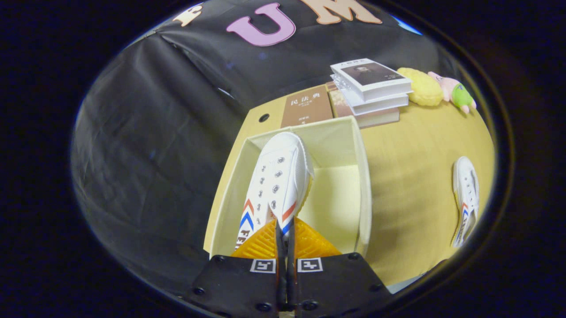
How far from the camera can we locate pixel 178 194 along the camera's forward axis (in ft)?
1.68

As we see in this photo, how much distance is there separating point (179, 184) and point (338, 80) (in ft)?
2.62

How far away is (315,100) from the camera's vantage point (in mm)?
433

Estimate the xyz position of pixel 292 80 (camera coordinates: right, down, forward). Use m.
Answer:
(0.033, -0.517, 0.649)

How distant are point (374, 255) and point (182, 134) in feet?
2.77

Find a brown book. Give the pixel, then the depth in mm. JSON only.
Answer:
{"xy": [307, 108], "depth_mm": 429}

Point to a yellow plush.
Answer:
(425, 87)

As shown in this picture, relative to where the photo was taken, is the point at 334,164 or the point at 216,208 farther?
the point at 216,208

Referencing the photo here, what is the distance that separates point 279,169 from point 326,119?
0.28 m

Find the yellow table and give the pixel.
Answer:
[416,186]

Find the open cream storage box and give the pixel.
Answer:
(363, 177)

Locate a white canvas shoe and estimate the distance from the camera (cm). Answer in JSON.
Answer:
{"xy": [277, 183], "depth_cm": 14.8}

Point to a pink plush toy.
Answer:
[456, 92]

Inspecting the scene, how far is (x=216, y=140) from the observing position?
70.2 centimetres

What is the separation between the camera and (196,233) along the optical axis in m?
0.52

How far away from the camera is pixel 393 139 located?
0.28 metres

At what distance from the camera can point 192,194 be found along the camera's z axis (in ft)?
1.86

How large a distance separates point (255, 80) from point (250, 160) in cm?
65.9

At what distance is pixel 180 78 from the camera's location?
0.48 m

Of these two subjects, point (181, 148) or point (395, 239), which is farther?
point (181, 148)

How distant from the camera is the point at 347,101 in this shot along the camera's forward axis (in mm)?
320

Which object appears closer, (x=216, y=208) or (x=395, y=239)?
(x=395, y=239)

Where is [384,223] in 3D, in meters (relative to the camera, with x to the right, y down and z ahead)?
(0.193, 0.132, 0.215)
